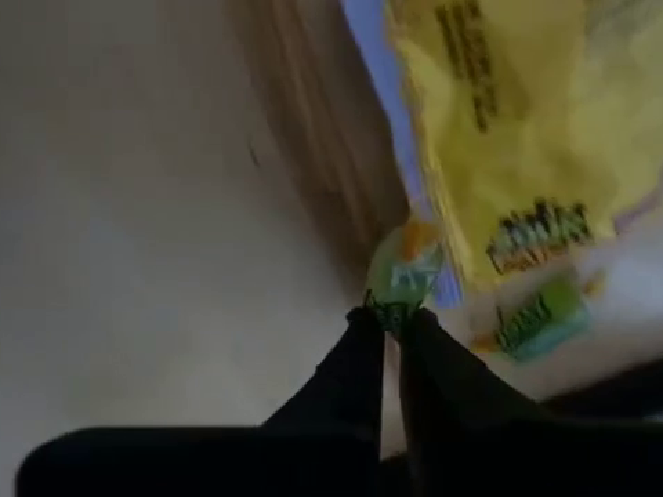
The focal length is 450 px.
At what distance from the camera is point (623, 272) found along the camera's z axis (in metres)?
0.14

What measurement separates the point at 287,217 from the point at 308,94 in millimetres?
27

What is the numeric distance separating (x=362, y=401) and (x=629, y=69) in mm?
76

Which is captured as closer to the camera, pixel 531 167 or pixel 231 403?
pixel 531 167

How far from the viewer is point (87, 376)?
0.12 meters

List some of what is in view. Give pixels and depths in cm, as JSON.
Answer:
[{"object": "yellow packet", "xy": [554, 124], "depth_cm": 8.5}]

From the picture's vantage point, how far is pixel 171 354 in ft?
0.38

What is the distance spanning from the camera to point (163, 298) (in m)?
0.10

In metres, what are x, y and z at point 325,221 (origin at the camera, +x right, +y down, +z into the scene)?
(-0.001, -0.006, 0.099)

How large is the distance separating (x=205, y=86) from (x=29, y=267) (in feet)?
0.17

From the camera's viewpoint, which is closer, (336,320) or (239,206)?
(239,206)

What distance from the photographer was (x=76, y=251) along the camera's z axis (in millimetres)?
90

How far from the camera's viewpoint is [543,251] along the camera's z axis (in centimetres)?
10.9

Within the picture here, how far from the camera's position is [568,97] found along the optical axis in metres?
0.08

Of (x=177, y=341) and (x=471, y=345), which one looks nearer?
(x=177, y=341)

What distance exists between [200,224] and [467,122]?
0.06 metres

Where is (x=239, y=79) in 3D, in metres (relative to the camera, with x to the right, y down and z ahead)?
(-0.015, -0.028, 0.076)

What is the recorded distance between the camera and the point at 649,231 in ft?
0.42
